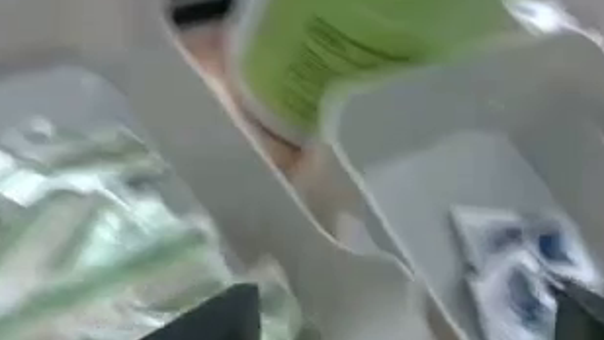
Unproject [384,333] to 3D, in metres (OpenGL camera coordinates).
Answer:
(0.026, -0.052, -0.198)

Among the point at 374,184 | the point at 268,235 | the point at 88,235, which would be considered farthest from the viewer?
the point at 374,184

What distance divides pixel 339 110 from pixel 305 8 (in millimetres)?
50

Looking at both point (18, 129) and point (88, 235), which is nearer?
point (88, 235)

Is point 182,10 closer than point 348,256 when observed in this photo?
No

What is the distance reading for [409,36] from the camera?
0.256 metres

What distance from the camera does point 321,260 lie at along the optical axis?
9.25 inches

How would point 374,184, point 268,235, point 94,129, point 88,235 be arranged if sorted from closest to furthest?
point 88,235
point 268,235
point 94,129
point 374,184

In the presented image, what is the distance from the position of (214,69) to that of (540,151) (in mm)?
194

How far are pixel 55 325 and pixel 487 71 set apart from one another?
0.218 metres

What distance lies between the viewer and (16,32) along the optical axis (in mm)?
264

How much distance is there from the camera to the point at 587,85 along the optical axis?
0.338m

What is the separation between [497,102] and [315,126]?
0.113 meters

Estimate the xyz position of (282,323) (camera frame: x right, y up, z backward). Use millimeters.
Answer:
(-7, -58, -238)

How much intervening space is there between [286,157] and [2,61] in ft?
0.421

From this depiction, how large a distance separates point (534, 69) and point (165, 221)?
0.701 feet

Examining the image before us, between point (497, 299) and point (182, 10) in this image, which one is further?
point (182, 10)

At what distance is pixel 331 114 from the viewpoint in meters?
0.234

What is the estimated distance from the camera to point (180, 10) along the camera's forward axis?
1.107 feet

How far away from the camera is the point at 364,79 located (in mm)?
276

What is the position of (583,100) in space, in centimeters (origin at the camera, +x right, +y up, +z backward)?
(15.7, 3.9, -34.3)

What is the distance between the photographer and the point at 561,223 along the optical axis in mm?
350

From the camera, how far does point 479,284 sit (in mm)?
292
